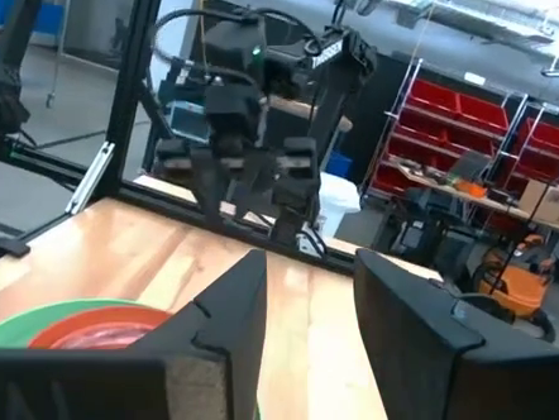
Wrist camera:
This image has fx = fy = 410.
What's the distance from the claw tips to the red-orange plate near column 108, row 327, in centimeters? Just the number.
34.3

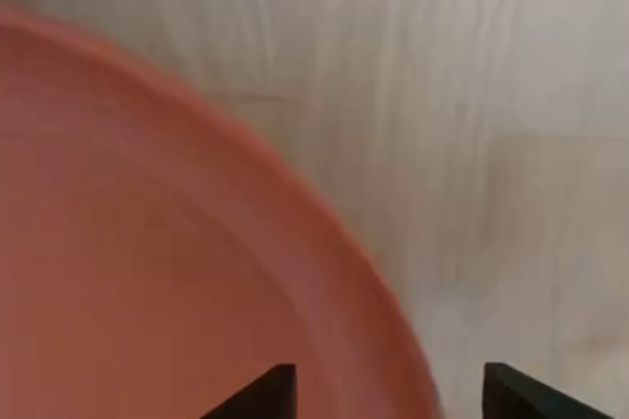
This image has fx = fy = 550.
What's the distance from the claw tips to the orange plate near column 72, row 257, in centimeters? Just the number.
7.2

